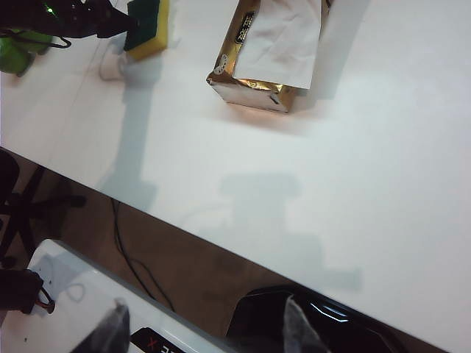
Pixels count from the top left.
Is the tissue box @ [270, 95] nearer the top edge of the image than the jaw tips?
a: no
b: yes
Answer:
b
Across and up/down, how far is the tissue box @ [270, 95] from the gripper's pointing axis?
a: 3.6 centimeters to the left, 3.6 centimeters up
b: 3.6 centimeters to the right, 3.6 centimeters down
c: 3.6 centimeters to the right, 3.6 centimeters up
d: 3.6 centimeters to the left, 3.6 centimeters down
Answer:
b
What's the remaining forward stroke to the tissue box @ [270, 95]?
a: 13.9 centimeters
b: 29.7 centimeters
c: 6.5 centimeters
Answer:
b
